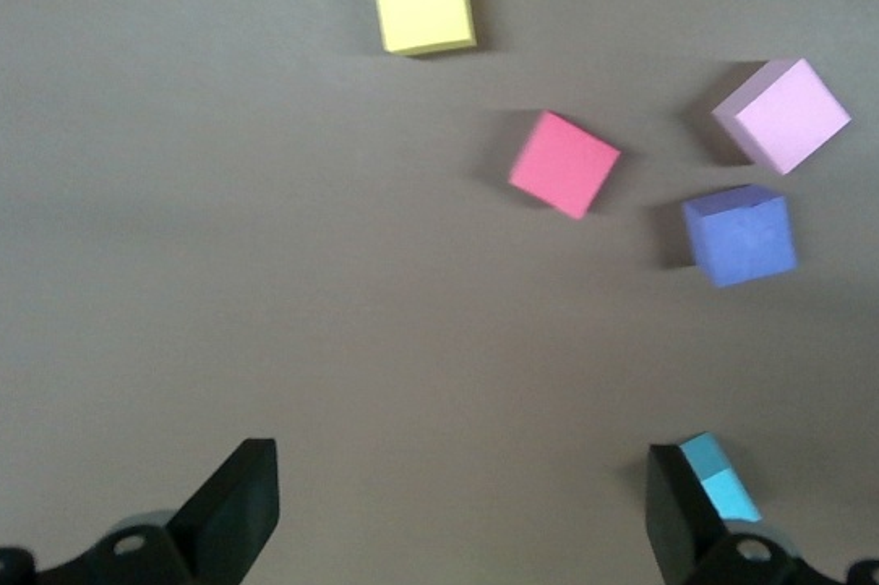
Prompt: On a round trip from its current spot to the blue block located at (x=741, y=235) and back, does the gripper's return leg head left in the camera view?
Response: Yes

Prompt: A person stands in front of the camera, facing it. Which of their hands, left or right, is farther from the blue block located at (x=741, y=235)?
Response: Right

